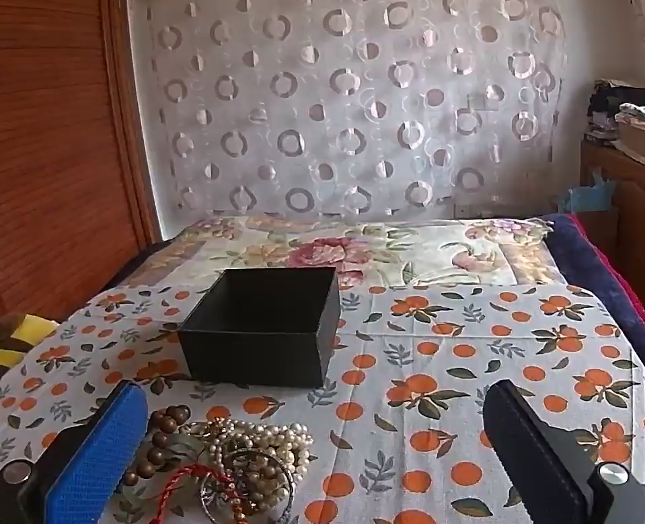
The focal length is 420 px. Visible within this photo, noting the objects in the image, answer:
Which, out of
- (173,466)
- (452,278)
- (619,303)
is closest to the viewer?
(173,466)

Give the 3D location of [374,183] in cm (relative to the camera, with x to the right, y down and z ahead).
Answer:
(28.0, -42.2, 220.9)

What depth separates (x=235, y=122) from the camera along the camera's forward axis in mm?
2177

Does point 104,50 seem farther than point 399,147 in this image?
No

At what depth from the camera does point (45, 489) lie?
2.33 inches

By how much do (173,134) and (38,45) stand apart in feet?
4.59

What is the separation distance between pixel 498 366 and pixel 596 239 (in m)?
1.69

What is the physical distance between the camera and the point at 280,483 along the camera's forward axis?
24.4 cm

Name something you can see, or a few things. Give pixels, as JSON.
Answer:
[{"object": "box", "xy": [264, 327]}]

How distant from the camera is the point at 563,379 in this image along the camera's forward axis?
0.31 m

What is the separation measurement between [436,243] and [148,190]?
1799 millimetres

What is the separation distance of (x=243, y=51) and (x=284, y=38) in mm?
236

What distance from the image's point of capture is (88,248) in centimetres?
115.1

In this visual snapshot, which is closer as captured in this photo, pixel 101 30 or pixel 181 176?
pixel 101 30

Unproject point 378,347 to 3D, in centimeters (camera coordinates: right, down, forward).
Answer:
(5.5, 8.2, 39.2)

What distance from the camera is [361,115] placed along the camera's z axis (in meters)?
2.07

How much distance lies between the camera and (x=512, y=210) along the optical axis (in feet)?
6.78

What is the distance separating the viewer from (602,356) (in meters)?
0.32
